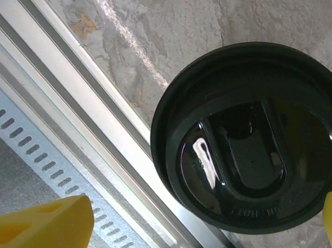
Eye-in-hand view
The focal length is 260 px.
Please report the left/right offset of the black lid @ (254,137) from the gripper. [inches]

Looks like 0.7 inches to the right.

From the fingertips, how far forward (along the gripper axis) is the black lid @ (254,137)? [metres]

Estimated 0.012 metres.

